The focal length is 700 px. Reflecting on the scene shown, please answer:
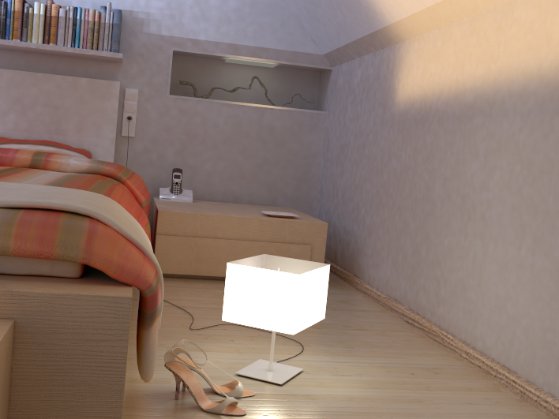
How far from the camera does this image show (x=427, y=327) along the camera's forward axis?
109 inches

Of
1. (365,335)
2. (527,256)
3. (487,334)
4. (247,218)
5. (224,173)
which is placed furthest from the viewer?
(224,173)

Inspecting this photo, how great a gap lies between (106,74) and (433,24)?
2093 millimetres

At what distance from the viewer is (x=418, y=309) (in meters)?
2.90

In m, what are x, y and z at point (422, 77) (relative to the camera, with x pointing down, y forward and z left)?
(-0.57, 3.05, -0.62)

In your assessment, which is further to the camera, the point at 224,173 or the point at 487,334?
the point at 224,173

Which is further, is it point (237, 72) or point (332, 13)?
point (237, 72)

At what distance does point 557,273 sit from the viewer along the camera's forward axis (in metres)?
2.00

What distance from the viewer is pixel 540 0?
2185 millimetres

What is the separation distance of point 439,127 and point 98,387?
75.9 inches

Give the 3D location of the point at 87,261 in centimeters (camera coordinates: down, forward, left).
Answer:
(10, 139, 38)

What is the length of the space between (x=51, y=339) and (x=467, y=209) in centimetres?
169

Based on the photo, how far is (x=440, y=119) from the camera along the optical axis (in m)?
2.83

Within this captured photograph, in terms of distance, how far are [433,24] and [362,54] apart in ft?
3.12

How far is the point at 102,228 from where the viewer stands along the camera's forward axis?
146 cm

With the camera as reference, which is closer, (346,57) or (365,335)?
(365,335)

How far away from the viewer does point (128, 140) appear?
13.7ft

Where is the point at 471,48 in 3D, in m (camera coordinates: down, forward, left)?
(-0.60, 2.61, -0.72)

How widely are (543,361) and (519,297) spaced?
222mm

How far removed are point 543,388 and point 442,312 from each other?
2.25 ft

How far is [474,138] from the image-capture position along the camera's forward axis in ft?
8.34

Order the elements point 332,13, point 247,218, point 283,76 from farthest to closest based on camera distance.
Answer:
point 283,76 → point 332,13 → point 247,218

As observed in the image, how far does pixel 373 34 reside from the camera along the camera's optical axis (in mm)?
3539
